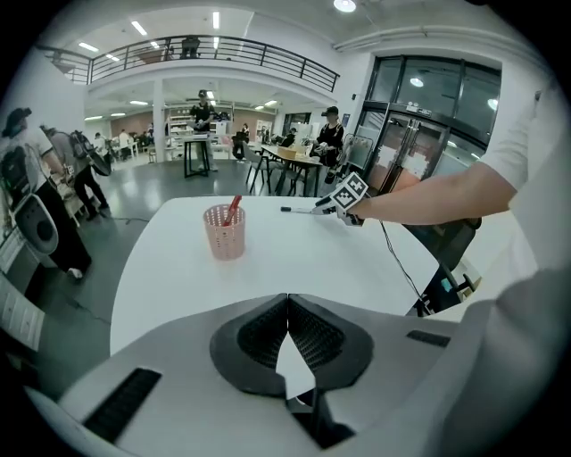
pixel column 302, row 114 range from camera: 449.5 centimetres
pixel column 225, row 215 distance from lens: 29.5 centimetres
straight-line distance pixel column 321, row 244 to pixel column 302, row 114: 619.2 centimetres
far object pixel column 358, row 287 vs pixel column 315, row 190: Pixel column 315, row 190
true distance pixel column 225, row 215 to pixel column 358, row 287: 37.5 centimetres
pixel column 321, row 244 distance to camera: 41.8 centimetres
